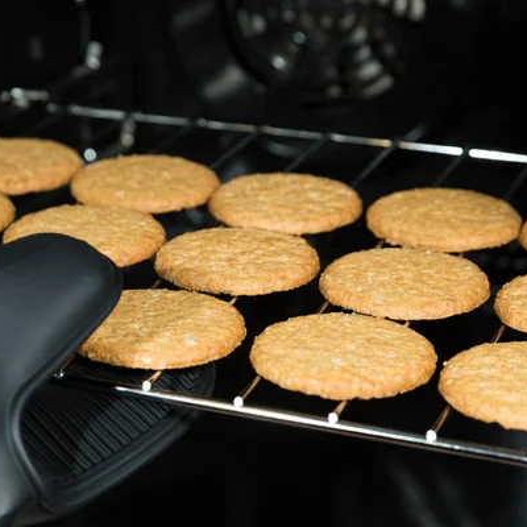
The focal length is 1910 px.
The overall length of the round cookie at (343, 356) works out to 3 in.
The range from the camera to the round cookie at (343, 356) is 29 in.
